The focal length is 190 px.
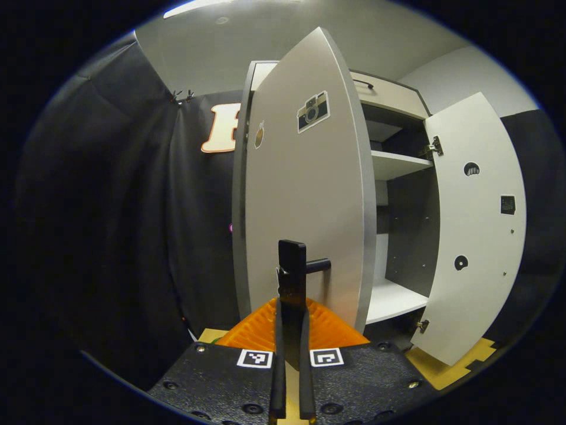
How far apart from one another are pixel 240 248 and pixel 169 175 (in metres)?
0.63

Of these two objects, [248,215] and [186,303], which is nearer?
[248,215]

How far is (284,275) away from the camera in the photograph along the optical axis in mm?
111

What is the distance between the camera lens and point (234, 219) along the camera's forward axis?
311 mm

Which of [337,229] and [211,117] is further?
[211,117]

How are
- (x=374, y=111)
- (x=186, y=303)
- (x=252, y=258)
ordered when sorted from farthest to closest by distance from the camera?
(x=186, y=303), (x=374, y=111), (x=252, y=258)

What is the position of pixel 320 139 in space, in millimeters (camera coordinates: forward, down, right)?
(136, -66, 29)

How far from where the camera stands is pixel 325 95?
127mm

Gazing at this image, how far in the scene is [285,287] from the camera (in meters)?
0.11

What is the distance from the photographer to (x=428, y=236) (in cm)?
40.5

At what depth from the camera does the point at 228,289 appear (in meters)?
0.71

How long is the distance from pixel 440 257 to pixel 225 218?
73.4 cm

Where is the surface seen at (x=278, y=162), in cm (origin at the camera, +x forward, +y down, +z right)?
(20.1, -6.2, -0.5)

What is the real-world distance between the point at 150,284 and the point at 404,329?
3.064ft

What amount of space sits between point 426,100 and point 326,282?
2.094ft

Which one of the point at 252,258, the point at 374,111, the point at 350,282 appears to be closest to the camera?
the point at 350,282

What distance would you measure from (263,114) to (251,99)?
122 millimetres

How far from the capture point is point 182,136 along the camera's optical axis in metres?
0.71

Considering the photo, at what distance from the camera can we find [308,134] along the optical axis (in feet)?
0.49

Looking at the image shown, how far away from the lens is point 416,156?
0.43 m

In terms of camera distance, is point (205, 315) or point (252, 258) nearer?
point (252, 258)

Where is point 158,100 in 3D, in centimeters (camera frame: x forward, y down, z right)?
(51.3, -52.8, -52.1)

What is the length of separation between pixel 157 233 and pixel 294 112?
0.71m
